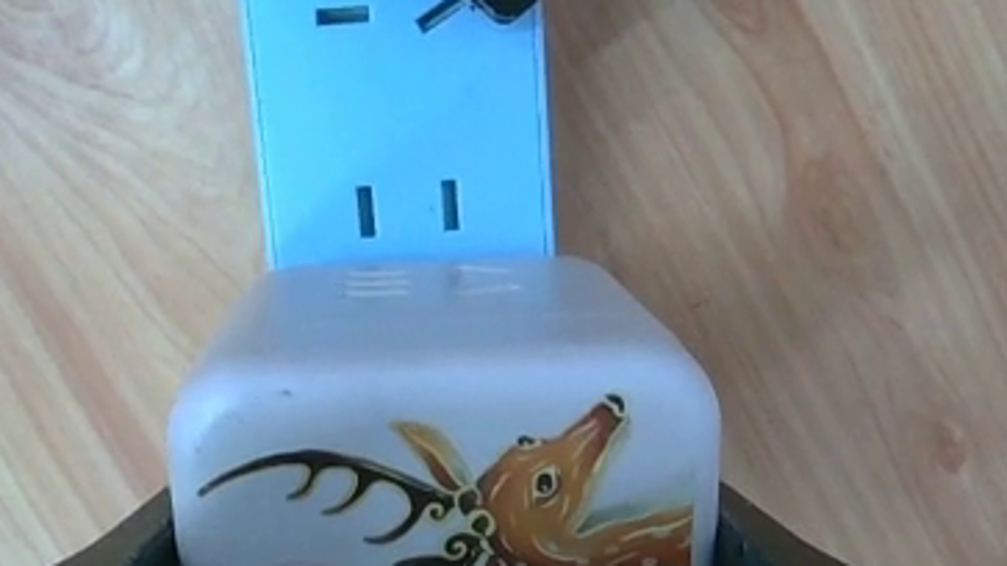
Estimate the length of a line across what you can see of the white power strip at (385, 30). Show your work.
Real size ≈ 4.4 cm
Endpoints: (242, 46), (542, 13)
Apparent size = sqrt((542 - 242)^2 + (46 - 13)^2) = 302 px
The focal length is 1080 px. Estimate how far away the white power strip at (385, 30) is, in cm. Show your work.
Distance = focal length * real size / apparent size = 1080 * 4.4 / 302 = 15.7 cm
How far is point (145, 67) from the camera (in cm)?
19.1
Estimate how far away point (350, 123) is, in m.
0.16
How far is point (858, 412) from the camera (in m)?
0.19
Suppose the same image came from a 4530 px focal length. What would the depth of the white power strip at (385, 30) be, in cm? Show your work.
Distance = focal length * real size / apparent size = 4530 * 4.4 / 302 = 66.0 cm
